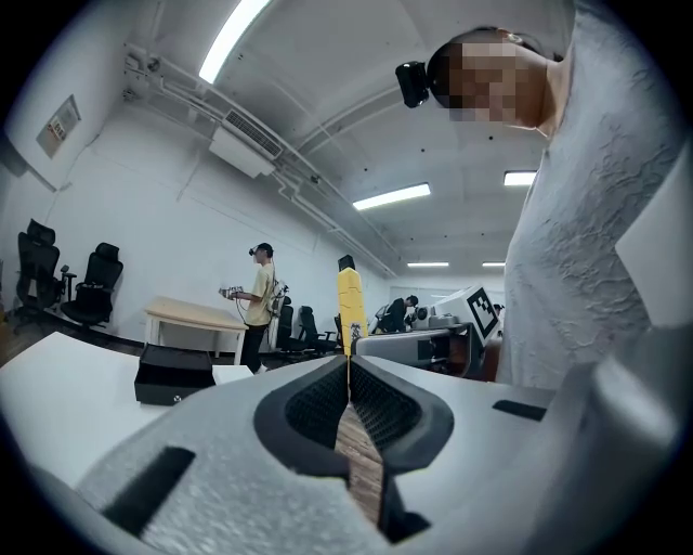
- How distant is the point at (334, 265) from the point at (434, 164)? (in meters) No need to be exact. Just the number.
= 2.9
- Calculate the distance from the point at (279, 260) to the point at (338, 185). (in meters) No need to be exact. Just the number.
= 1.9
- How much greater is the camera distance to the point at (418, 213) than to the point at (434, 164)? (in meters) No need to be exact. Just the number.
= 1.3
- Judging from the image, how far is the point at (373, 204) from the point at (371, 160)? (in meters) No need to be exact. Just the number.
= 0.8
